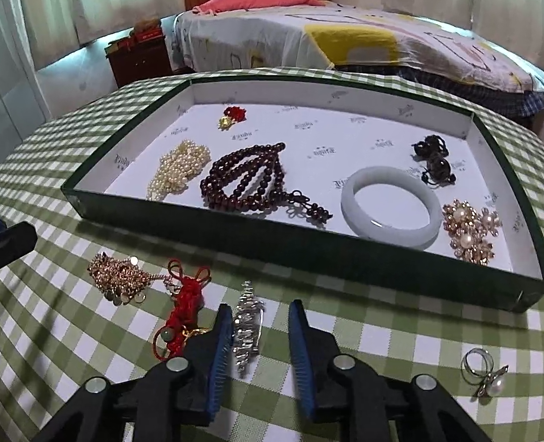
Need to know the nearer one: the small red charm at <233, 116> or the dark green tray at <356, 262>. the dark green tray
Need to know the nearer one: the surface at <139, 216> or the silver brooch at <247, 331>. the silver brooch at <247, 331>
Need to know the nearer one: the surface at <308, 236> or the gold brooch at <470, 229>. the surface at <308, 236>
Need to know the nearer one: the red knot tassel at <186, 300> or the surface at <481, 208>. the red knot tassel at <186, 300>
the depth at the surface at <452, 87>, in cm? 58.3 cm
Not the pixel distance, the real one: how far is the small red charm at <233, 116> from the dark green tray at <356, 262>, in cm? 20.5 cm
